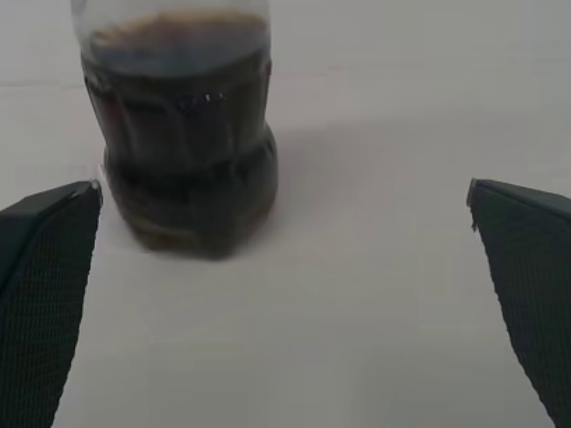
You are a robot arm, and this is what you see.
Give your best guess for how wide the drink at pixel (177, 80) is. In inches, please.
about 2.2 inches
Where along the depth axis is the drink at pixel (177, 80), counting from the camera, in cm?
about 16.7 centimeters
